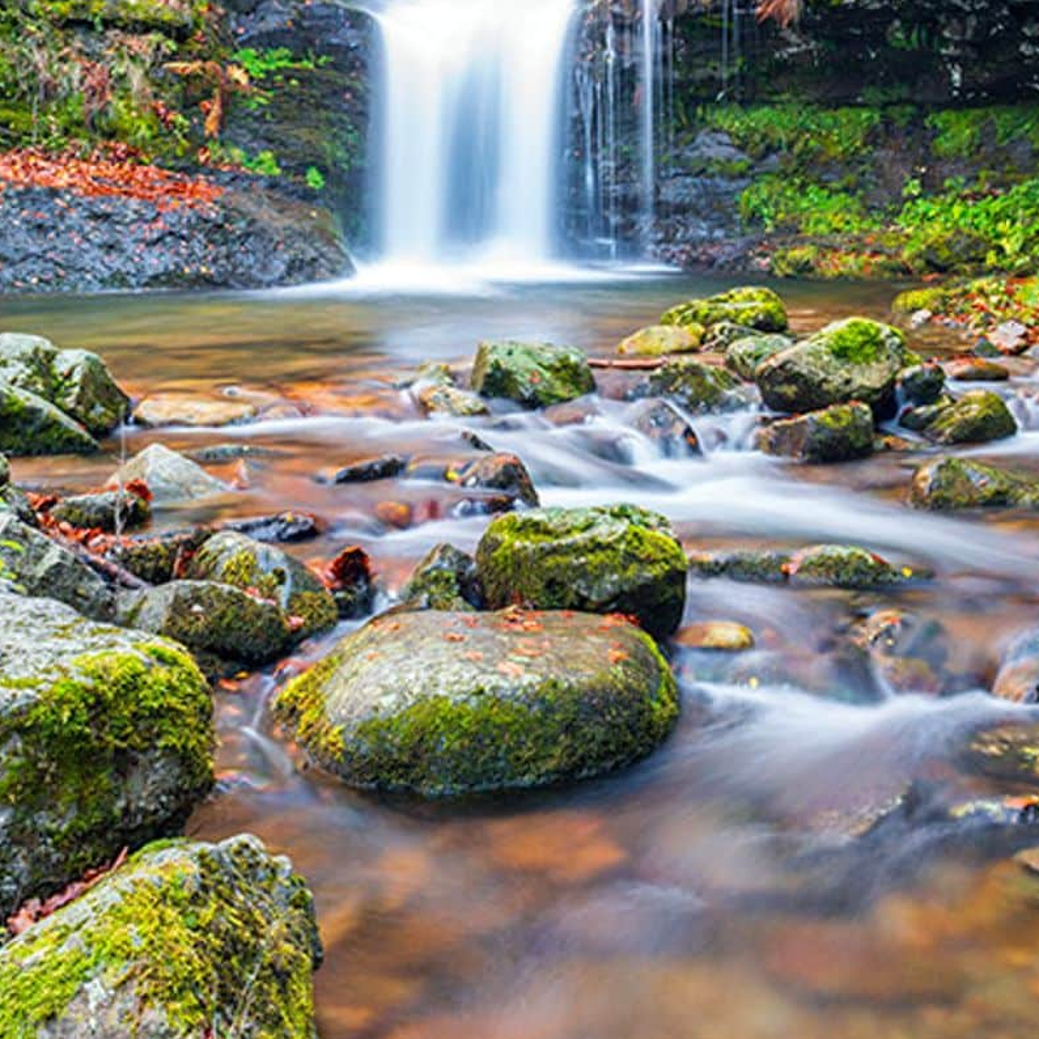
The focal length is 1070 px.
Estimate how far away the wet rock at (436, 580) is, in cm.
384.1
